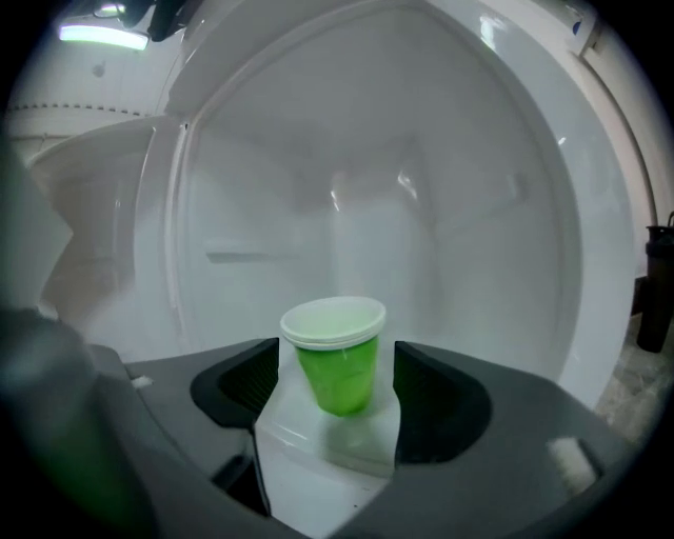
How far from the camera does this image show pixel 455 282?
0.14 meters

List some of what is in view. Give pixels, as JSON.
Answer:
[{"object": "upright green cup", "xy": [338, 384]}, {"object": "white ledge", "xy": [315, 463]}]

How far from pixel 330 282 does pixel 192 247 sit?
0.516 feet

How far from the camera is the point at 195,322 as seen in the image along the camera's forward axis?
11.5cm

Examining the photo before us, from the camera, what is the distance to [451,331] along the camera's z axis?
0.14m

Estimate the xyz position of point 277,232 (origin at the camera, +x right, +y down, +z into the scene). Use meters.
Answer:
(-0.075, -0.044, 0.198)

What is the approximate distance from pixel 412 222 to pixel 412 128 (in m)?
0.11

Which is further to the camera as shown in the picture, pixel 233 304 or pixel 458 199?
pixel 233 304

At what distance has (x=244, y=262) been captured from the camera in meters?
0.16

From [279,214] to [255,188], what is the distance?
4.5cm

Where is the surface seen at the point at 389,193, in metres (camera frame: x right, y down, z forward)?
(0.060, -0.081, 0.164)

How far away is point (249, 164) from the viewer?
162 millimetres

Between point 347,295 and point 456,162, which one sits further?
point 347,295

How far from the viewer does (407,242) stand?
0.527 ft

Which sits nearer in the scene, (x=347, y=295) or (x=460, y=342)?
(x=460, y=342)

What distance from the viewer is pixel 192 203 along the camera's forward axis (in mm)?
114

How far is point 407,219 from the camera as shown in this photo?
0.16 m

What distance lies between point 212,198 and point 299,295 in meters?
0.15
